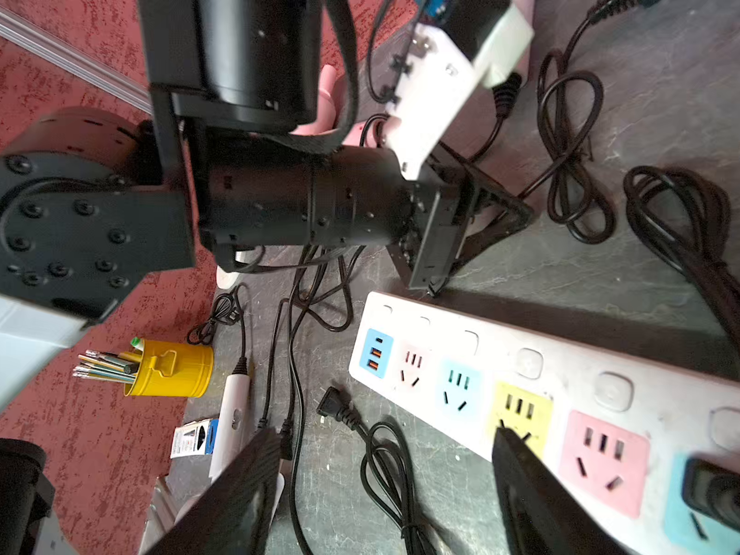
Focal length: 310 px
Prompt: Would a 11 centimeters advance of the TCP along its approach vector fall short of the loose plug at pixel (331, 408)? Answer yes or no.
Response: Yes

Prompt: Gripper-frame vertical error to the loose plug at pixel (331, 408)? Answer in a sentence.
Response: It's 16.9 centimeters down in the gripper's frame.

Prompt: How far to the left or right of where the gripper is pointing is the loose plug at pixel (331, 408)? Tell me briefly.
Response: 5.6 centimeters to the left, more or less.

